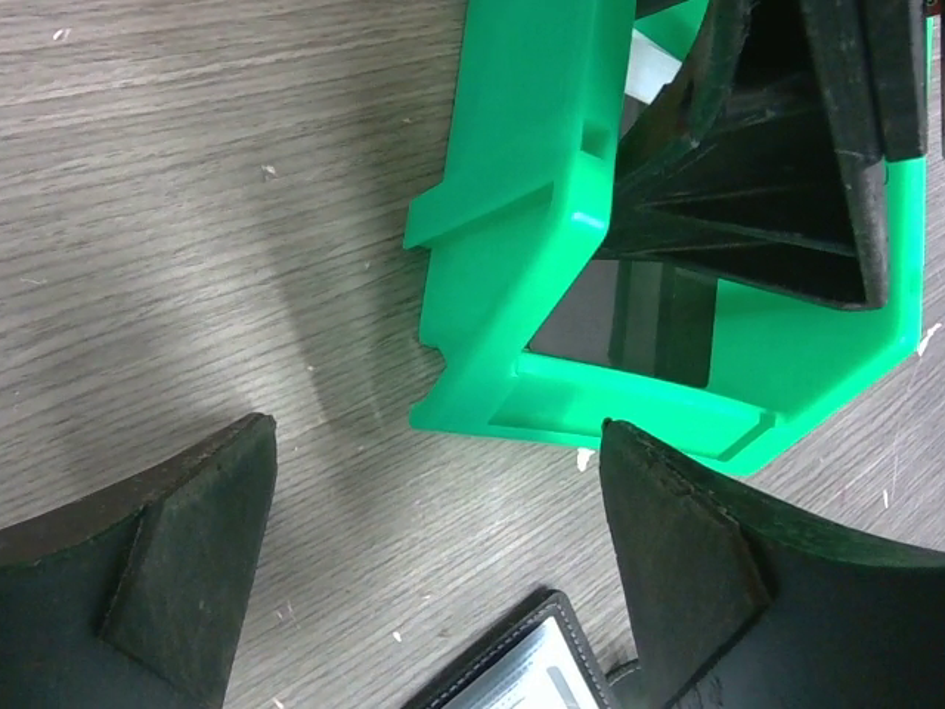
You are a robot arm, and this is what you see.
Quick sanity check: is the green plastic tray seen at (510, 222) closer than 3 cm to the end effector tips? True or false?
false
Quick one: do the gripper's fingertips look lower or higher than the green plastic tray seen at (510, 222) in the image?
lower
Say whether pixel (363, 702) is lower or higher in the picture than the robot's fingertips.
lower
